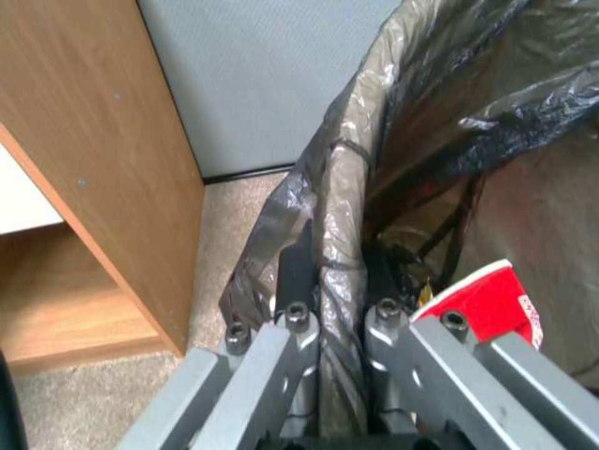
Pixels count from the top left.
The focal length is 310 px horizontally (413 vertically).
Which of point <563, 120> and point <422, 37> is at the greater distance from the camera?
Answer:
Point <563, 120>
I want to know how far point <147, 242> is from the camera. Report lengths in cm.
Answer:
Around 44.8 cm
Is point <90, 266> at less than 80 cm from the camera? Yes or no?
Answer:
Yes
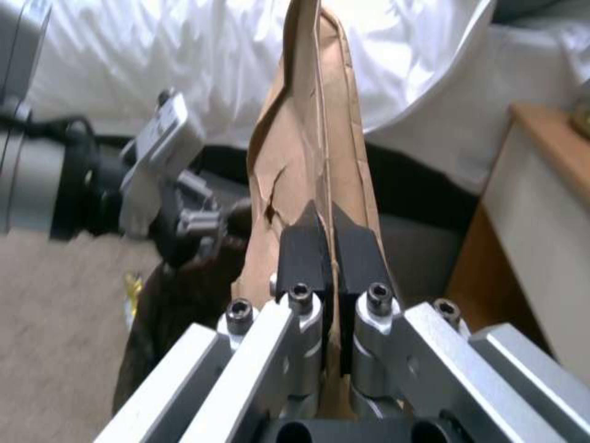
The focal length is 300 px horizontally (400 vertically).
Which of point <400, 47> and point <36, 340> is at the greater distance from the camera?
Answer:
Point <36, 340>
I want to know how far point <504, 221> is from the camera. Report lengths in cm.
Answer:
Around 56.2 cm
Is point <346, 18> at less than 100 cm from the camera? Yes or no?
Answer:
Yes
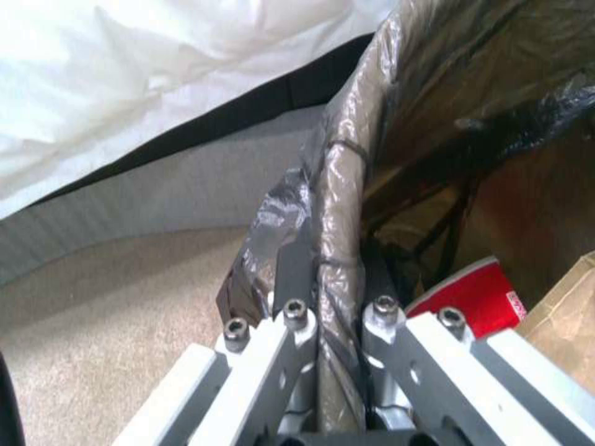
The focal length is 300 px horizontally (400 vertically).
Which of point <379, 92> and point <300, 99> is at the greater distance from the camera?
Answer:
Point <300, 99>
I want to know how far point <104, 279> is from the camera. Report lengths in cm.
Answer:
Around 61.8 cm
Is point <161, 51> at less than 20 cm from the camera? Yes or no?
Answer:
No
